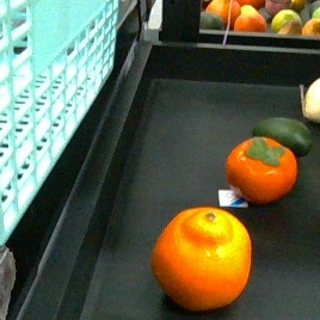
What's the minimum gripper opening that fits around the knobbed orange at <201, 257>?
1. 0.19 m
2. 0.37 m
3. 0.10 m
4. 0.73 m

3.

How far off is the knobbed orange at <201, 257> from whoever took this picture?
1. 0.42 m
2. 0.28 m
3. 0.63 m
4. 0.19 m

1.

